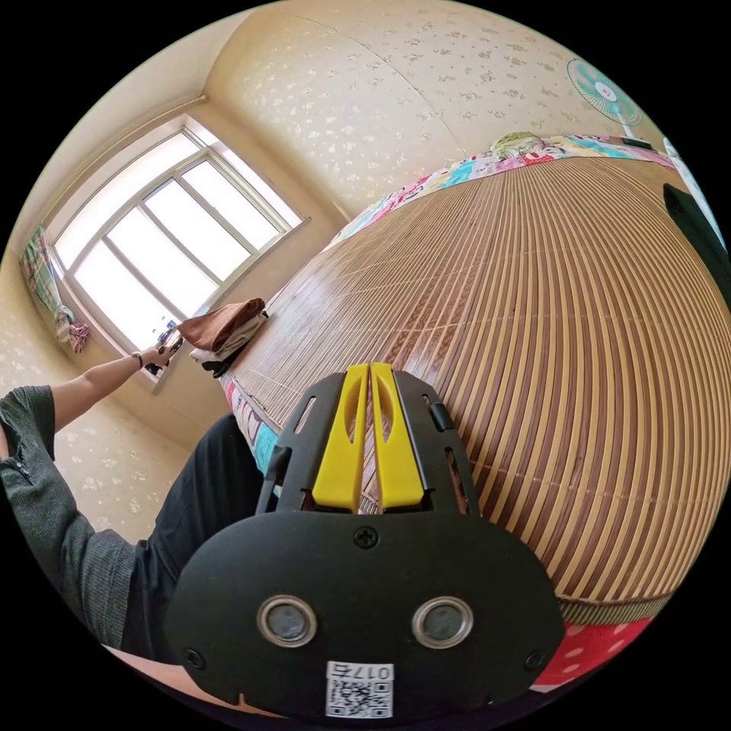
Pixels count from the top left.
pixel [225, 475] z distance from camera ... 31.8 cm
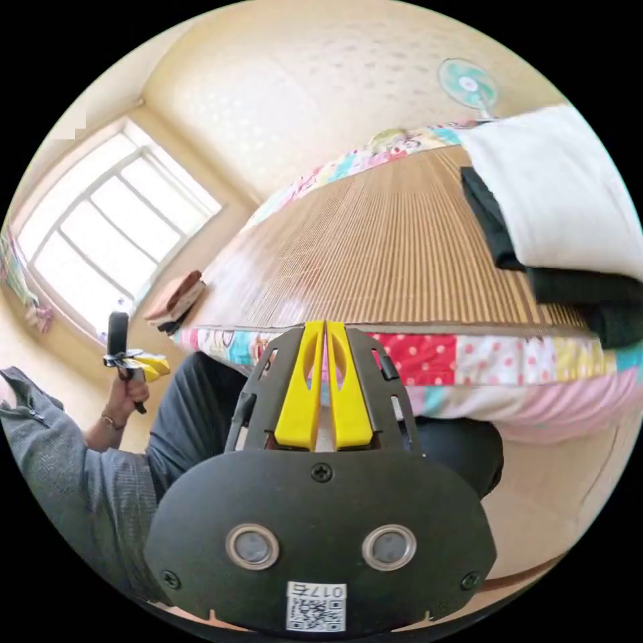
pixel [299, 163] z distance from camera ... 126.3 cm
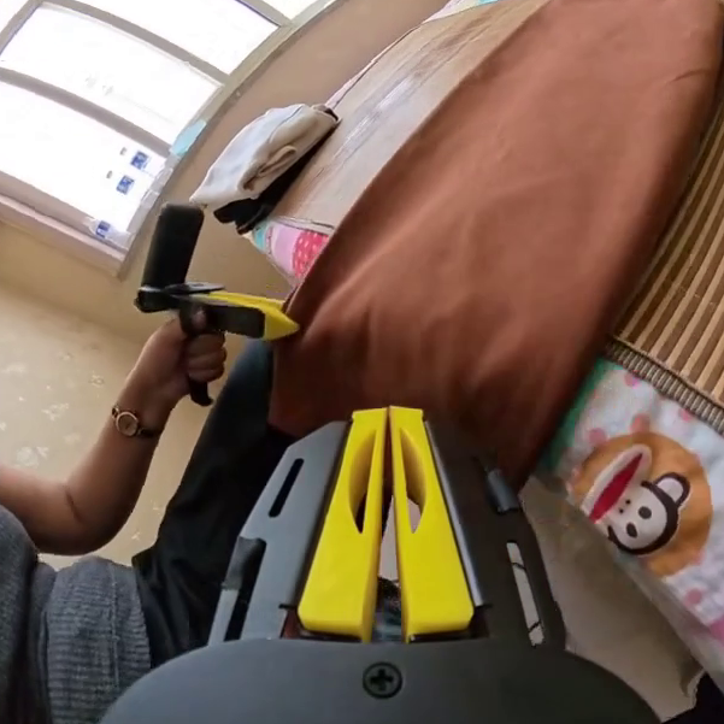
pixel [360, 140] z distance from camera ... 49.3 cm
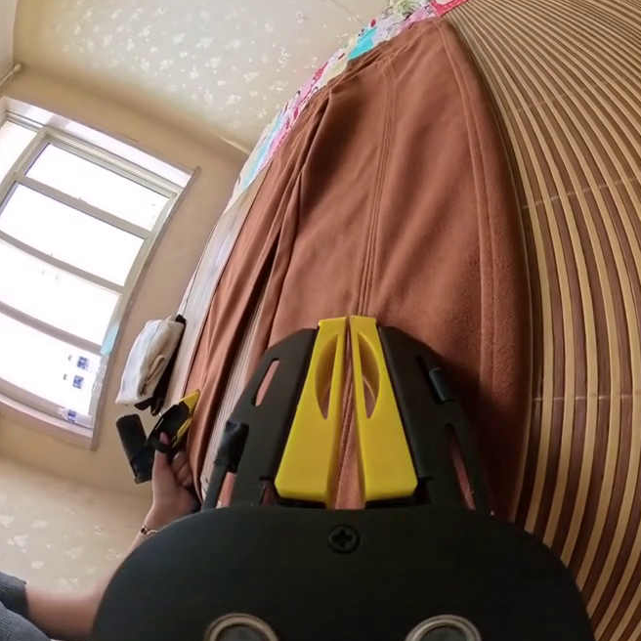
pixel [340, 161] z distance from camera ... 29.4 cm
